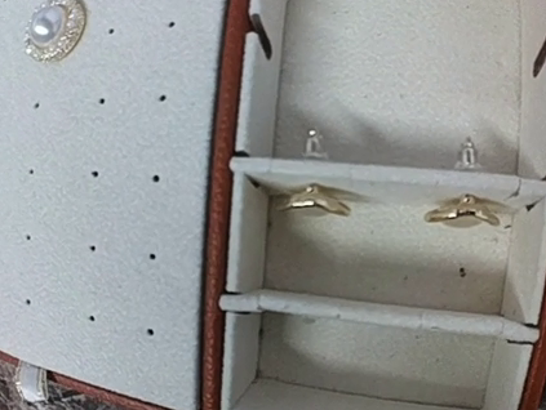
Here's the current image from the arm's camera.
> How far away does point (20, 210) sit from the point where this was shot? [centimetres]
8.7
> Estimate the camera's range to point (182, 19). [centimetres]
7.6
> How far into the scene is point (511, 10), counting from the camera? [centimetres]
7.8
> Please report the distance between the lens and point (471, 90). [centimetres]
8.1
